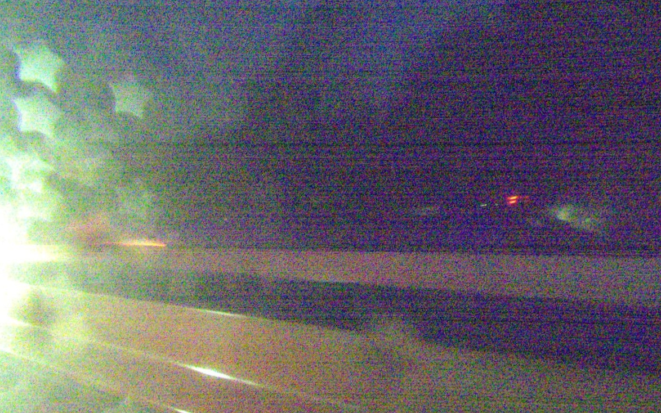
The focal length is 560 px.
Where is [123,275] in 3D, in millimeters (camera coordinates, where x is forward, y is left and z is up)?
(8246, 3113, -1011)

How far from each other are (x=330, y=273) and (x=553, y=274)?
222 cm

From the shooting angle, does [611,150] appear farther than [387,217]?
No

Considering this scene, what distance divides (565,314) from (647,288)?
58cm

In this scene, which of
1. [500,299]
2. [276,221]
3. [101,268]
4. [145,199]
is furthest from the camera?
[145,199]

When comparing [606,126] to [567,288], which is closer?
[567,288]

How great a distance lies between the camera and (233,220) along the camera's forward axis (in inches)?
1829

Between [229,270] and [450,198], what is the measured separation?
105ft

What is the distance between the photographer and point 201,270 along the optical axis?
281 inches

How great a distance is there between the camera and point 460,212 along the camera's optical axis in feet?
119

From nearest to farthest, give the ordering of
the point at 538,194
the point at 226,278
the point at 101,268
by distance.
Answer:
the point at 226,278
the point at 101,268
the point at 538,194

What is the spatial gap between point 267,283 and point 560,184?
100 feet

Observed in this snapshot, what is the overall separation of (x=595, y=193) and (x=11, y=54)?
3312 centimetres

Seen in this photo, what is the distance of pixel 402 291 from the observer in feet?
17.4

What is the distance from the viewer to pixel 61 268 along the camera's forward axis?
9.47 m

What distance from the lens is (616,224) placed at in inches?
1170

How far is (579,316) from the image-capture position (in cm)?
432

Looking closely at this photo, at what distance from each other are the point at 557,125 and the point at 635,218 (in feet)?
21.1

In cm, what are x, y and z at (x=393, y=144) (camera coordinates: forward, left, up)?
(3796, -412, 404)

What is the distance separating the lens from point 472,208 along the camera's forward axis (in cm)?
3705

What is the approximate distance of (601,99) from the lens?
2966 cm

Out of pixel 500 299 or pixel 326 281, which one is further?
pixel 326 281

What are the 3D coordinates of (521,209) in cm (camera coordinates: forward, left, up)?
(3287, -1082, -20)
